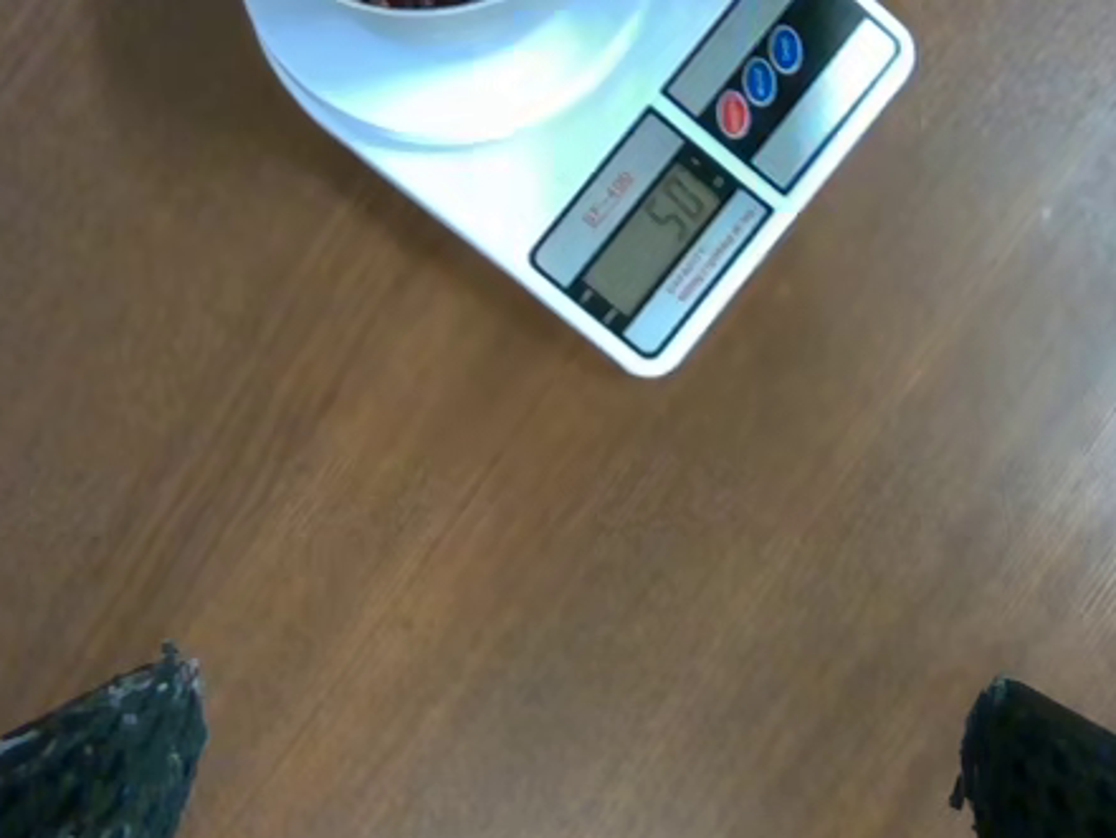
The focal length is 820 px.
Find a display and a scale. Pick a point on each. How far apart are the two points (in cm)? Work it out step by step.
Display: at (676, 211), depth ≈ 28.1 cm
Scale: at (621, 122), depth ≈ 27.9 cm
Gap across the image ≈ 3.5 cm
Depth gap = 28.1 − 27.9 = 0.2 cm
Distance = √(gap across the image² + depth gap²) = √(3.5² + 0.2²) = 3.5 cm
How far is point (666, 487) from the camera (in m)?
0.295
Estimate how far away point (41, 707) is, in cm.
30.0
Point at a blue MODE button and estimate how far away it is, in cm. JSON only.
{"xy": [783, 41], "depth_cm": 28.1}
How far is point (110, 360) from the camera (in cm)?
30.5
